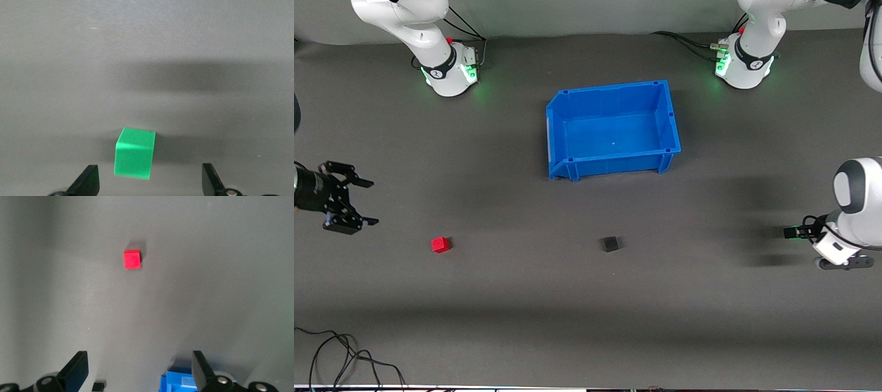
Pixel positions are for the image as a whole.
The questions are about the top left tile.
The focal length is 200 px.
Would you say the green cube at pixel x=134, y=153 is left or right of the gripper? left
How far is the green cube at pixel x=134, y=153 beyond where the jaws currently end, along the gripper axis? ~15 mm
